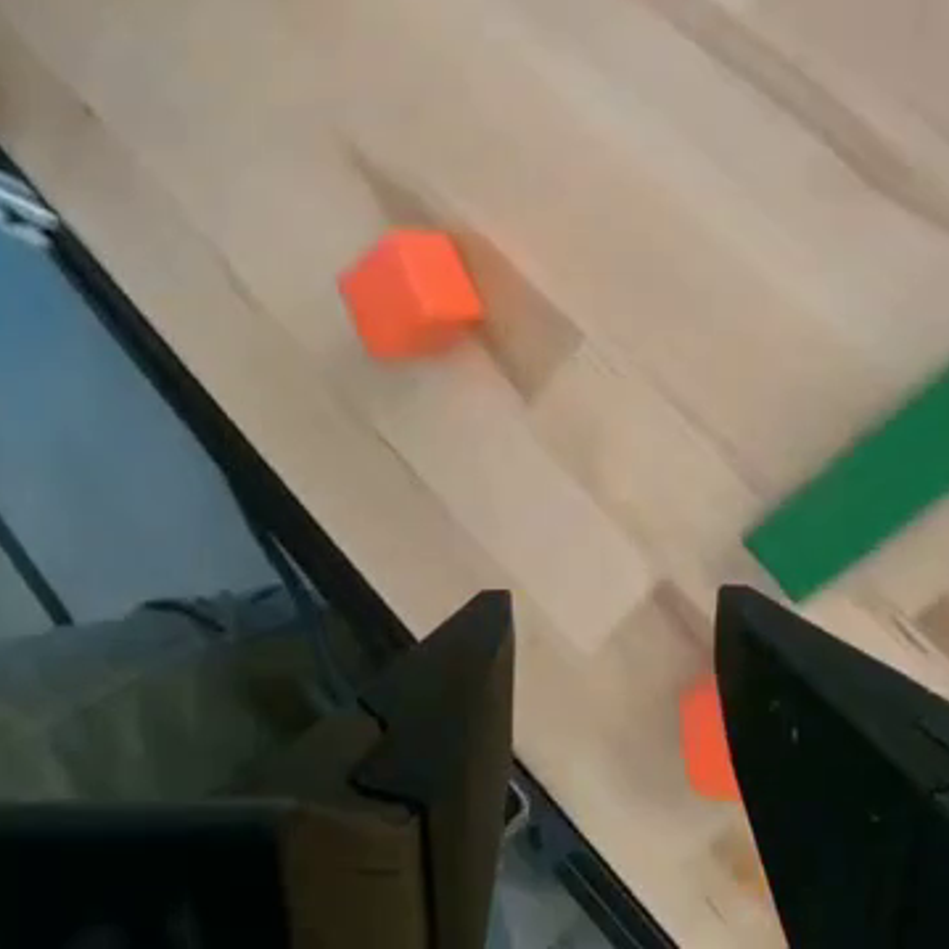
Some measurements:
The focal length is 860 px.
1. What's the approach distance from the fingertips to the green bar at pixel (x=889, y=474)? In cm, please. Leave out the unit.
11.7
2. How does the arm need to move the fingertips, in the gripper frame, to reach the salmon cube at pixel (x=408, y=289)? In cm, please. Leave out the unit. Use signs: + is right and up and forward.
(-5.2, 1.7, 17.4)
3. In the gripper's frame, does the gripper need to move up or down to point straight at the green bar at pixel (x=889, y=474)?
down
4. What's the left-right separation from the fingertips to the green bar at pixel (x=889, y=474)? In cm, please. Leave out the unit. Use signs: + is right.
8.2
